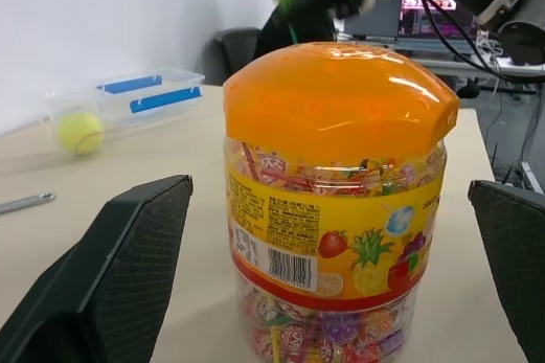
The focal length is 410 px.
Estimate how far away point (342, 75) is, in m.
0.194
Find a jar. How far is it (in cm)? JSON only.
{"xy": [339, 126], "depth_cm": 18.1}
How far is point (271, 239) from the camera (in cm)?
20.7
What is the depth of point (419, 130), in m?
0.185
